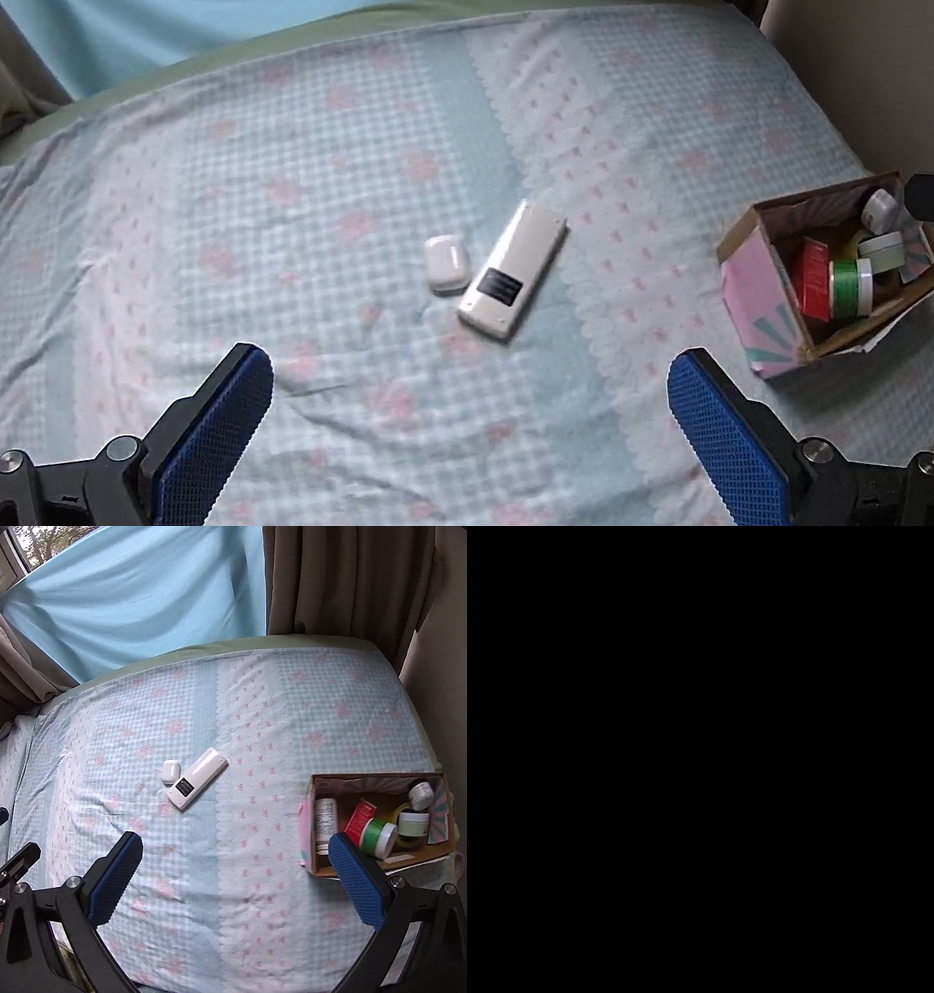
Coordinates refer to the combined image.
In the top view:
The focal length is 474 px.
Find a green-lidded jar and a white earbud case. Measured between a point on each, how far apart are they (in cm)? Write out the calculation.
Green-lidded jar: at (851, 287), depth ≈ 40.1 cm
White earbud case: at (446, 264), depth ≈ 49.6 cm
Offset in the image plane ≈ 45.8 cm
Depth offset = 49.6 - 40.1 = 9.5 cm
Straight-line distance = sqrt(offset in the image plane^2 + depth offset^2) = sqrt(45.8^2 + 9.5^2) = 46.8 cm
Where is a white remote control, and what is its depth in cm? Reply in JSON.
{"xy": [513, 277], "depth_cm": 48.2}
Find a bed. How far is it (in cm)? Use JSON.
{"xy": [319, 177], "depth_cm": 56.4}
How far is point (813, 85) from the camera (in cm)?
81.1
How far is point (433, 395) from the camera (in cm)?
43.3
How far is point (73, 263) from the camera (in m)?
0.487
